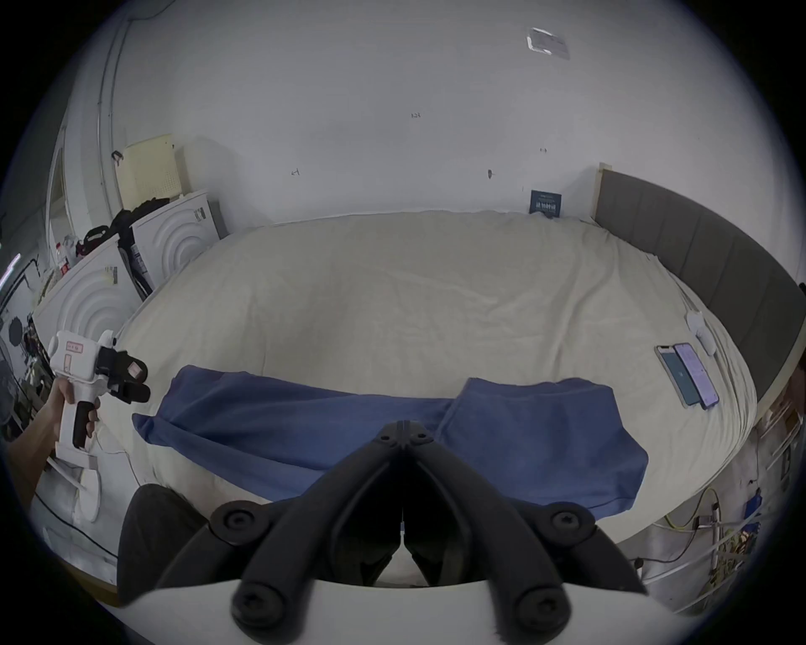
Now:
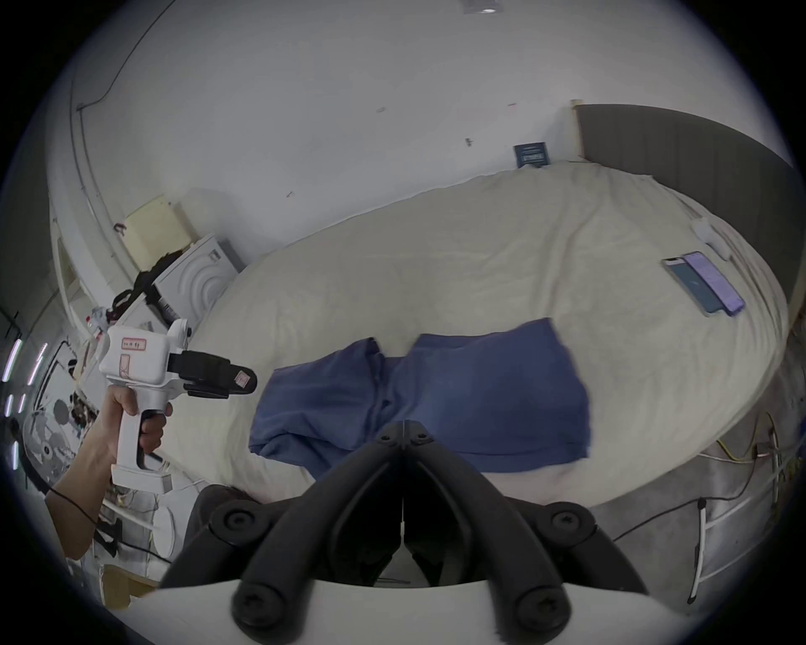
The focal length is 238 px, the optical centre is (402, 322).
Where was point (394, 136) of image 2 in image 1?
[419, 146]
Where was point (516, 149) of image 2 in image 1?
[533, 194]
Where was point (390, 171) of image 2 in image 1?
[403, 179]
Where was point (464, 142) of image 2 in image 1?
[485, 172]
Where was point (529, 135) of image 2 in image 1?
[550, 184]
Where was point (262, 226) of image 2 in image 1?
[257, 198]
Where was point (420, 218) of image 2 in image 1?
[426, 238]
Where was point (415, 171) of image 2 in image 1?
[428, 188]
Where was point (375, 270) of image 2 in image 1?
[370, 283]
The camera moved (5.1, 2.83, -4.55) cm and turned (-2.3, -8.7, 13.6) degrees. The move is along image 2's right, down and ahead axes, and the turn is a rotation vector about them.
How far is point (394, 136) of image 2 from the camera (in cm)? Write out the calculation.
In image 1: (419, 146)
Lens distortion: too large to triangulate
Depth by eye ≈ 91.2 cm
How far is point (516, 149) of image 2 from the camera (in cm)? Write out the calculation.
In image 1: (533, 194)
Lens distortion: too large to triangulate
Depth by eye ≈ 88.5 cm
